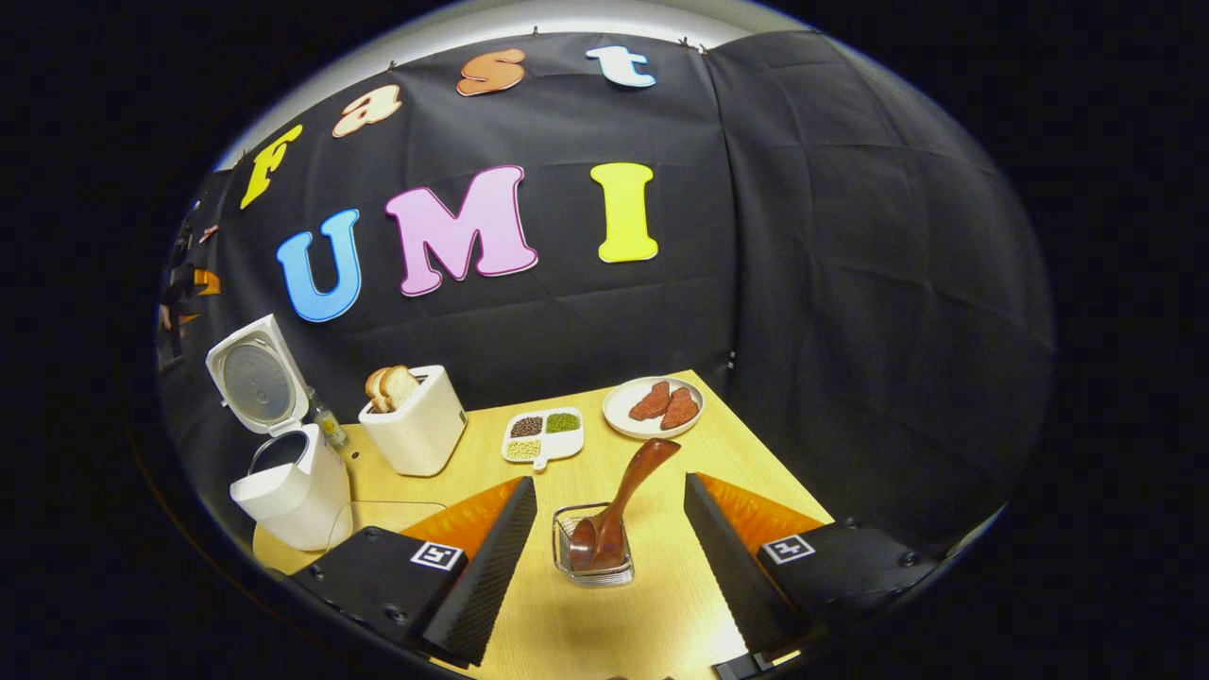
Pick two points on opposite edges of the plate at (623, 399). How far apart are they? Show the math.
Actual size ~ 20.7 cm
Edges: (602, 410), (705, 405)
Apparent size = sqrt((705 - 602)**2 + (410 - 405)**2) = 103 px
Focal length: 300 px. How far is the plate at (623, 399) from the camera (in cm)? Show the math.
Distance from the camera = focal length * actual size / apparent size = 300 * 20.7 / 103 = 60.3 cm
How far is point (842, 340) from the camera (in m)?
0.596
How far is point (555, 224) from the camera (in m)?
0.681
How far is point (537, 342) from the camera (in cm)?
77.1
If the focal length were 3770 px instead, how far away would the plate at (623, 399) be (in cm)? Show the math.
Distance from the camera = focal length * actual size / apparent size = 3770 * 20.7 / 103 = 757.7 cm
